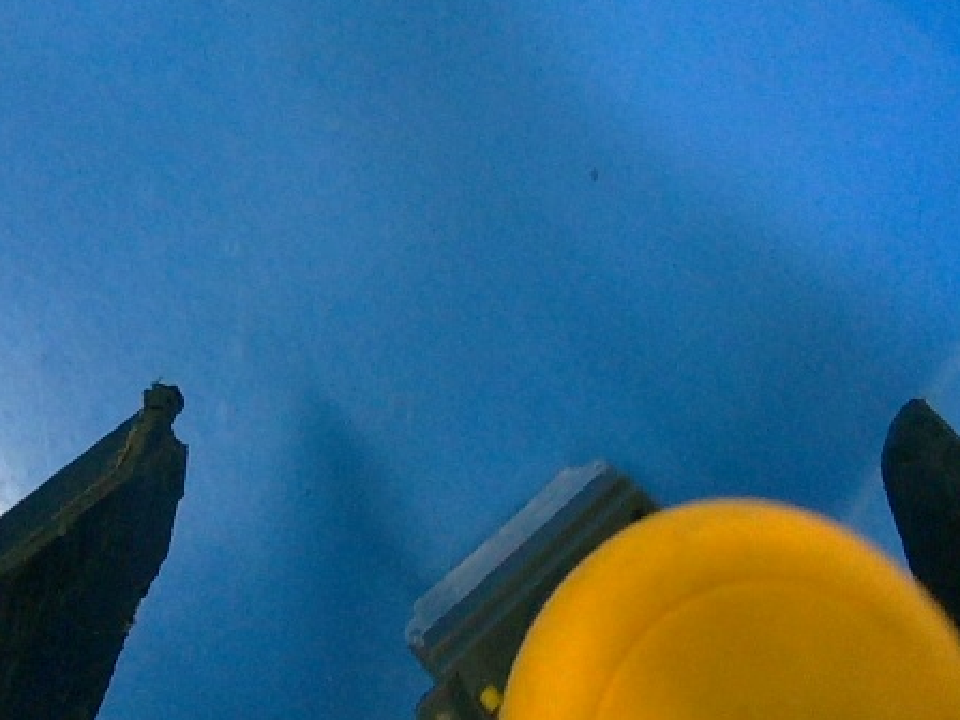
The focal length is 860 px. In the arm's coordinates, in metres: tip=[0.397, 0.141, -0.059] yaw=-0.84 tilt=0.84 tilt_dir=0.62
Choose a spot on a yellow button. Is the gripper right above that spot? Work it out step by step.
Yellow button: at (744, 622)
Going straight down, the gripper lands at: (484, 460)
Gap right in the picture ≈ 0.010 m
Gap up in the picture ≈ -0.016 m
Picture right, in the arm's axes = (cos(yaw), sin(yaw)) = (cos(-0.84), sin(-0.84)) = (0.667, -0.745)
Picture up, in the arm's axes = (-sin(yaw), cos(yaw)) = (0.745, 0.667)
Move = gap right × picture right + gap up × picture up = 0.010 × (0.667, -0.745) + (-0.016) × (0.745, 0.667) = (-0.005, -0.018) m
Target = tip + move = (0.397, 0.141) + (-0.005, -0.018) = (0.392, 0.123) m
Length of the move = √((-0.005)² + (-0.018)²) = 0.019 m
Lined up (within 0.02 m)? 0.019 < 0.02, so yes
